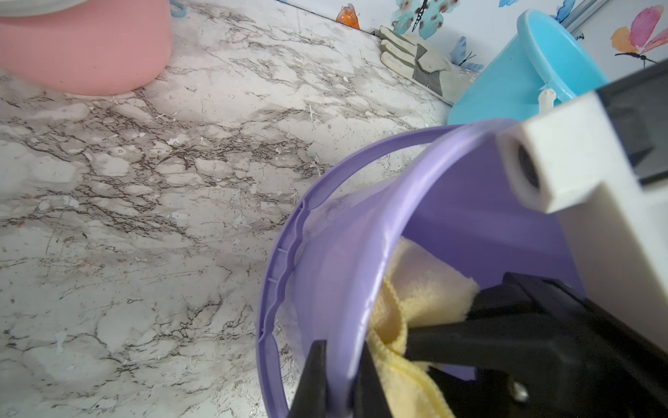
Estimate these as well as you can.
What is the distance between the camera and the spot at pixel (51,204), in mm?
Approximately 215 mm.
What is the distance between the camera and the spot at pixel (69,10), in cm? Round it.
Approximately 18 cm.
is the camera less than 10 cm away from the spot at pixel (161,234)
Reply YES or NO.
NO.
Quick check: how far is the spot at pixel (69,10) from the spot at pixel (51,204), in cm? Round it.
Approximately 15 cm.
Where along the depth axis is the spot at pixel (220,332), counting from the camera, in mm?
Approximately 229 mm.
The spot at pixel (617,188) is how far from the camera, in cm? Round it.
Approximately 7 cm.
